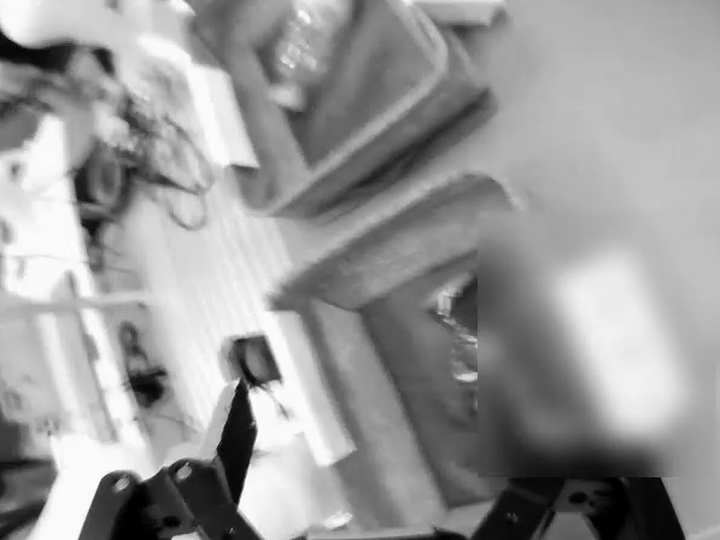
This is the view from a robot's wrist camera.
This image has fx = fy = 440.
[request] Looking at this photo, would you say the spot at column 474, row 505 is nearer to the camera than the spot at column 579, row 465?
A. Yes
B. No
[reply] B
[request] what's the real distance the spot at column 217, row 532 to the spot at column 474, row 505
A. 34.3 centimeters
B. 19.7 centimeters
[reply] A
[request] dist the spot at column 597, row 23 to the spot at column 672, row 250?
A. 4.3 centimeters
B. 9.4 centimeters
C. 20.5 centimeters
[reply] C
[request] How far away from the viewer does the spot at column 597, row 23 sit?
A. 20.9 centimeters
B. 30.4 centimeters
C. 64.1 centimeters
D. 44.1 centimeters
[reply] B
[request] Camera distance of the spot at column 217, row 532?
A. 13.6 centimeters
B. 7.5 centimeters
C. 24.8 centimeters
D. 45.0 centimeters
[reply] B
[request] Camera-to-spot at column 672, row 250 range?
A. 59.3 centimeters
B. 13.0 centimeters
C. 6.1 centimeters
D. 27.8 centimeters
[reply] D
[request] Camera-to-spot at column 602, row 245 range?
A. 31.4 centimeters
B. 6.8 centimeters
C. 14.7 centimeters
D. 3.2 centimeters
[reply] A
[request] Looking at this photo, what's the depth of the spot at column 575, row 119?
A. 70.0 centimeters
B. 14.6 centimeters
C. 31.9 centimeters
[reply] C
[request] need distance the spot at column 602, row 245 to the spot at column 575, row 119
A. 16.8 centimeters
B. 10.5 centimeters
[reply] B
